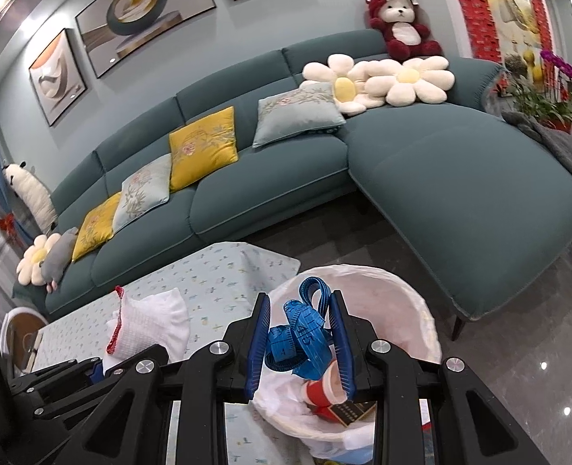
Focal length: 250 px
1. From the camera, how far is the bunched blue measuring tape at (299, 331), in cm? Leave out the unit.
10.0
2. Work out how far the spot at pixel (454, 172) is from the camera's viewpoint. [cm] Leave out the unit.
52.1
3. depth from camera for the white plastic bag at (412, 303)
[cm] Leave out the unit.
27.8
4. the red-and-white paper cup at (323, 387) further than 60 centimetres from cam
no
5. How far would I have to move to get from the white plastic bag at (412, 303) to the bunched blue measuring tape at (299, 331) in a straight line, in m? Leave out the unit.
0.239
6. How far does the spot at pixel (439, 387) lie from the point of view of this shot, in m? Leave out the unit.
0.057
